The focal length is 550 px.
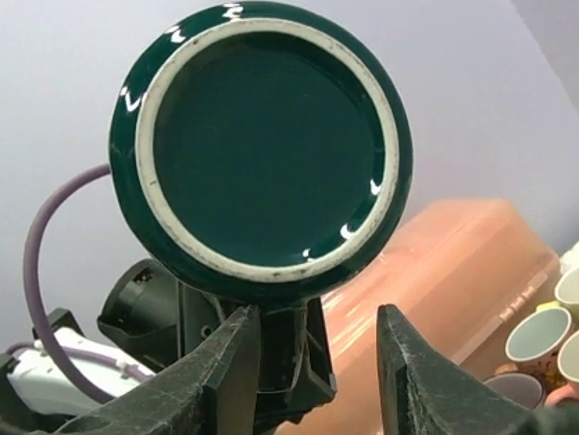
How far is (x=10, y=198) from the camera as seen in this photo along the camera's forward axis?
773 mm

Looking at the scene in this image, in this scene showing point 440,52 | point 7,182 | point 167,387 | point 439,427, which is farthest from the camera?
point 440,52

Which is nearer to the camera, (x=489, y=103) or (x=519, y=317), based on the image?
(x=519, y=317)

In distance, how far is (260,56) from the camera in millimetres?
154

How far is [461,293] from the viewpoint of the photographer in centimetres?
62.2

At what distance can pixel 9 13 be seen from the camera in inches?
29.87

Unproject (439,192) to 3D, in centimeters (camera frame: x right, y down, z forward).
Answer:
(24.5, -4.1, 87.2)

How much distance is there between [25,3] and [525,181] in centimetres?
78.9

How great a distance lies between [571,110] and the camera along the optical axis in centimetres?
90.4

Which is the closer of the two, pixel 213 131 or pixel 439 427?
pixel 439 427

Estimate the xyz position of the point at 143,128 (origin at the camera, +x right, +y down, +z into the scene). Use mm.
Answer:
(-38, -23, 148)

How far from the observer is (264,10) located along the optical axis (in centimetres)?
15.3

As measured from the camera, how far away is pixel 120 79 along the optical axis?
2.577 ft

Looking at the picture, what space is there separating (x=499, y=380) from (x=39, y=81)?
0.694m

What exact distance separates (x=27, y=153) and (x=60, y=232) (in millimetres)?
114

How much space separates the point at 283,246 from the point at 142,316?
8.36 inches

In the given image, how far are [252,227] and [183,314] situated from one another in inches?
5.02

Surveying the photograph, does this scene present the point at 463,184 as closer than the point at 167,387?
No

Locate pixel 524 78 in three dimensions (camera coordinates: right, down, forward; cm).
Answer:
(39.2, -23.3, 88.5)

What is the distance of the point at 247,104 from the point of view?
0.155 m

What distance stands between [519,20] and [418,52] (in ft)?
0.626

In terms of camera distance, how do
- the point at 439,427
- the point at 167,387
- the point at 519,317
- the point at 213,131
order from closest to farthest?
the point at 439,427
the point at 167,387
the point at 213,131
the point at 519,317

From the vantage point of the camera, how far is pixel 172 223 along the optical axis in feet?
0.494
